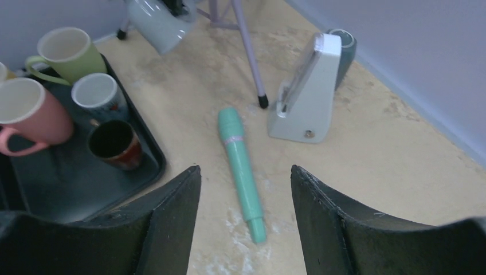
**After flipping this image so top swaps with bottom, is the mug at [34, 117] on the right or left?
(A) right (B) left**
(B)

**If this photo were flipped vertically, top to bottom, would the mug be on the right or left side of the brown cup?
(A) right (B) left**
(B)

**When the brown cup is dragged toward the photo's centre, which side of it leads, left or right?
(A) left (B) right**
(B)

